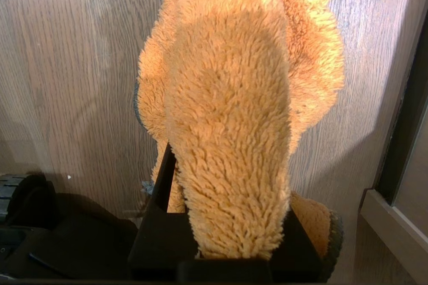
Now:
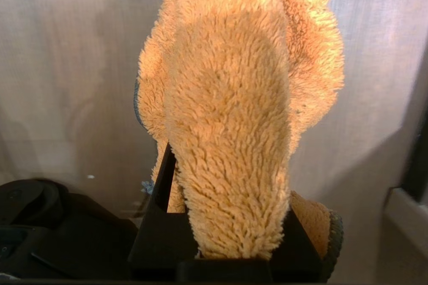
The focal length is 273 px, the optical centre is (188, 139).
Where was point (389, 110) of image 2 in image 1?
[362, 112]
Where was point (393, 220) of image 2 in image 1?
[367, 220]
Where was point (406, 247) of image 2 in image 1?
[383, 247]
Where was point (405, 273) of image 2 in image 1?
[382, 273]
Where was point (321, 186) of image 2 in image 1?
[297, 187]
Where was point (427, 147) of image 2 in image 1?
[398, 149]
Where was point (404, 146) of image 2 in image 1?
[377, 148]
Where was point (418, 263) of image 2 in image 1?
[395, 263]
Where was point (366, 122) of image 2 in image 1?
[340, 124]
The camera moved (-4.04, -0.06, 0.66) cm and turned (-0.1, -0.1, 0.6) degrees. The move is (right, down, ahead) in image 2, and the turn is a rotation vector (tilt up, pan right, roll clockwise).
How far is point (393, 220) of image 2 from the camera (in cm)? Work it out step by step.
In image 1: (367, 220)
Lens distortion: small
Without the rotation = (367, 220) rotated by (0.1, 0.1, -0.6) degrees = (368, 218)
Shift in x = 368 - 393 = -25 px
Pixels from centre = 368 - 188 = 180 px
Depth = (focal length * move right - pixels from centre * move ahead) / shift = (273 * (-4.04) - 180 * 0.66) / (-25) = (-1102.92 - 118.8) / (-25) = -1221.72 / (-25) = 48.9 cm
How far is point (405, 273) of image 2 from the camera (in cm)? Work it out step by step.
In image 1: (382, 273)
Lens distortion: small
Without the rotation = (382, 273) rotated by (0.1, 0.1, -0.6) degrees = (384, 271)
Shift in x = 384 - 405 = -21 px
Pixels from centre = 384 - 188 = 196 px
Depth = (focal length * move right - pixels from centre * move ahead) / shift = (273 * (-4.04) - 196 * 0.66) / (-21) = (-1102.92 - 129.36) / (-21) = -1232.28 / (-21) = 58.7 cm
